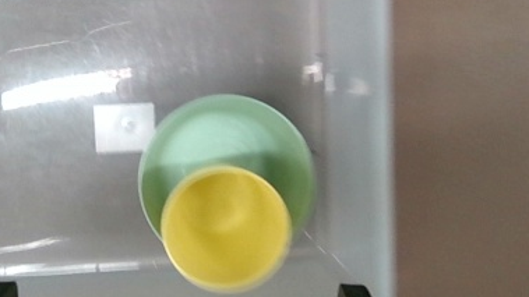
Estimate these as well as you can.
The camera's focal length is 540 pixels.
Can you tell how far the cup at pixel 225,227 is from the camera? 36.5 cm
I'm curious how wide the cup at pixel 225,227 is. 8.1 cm
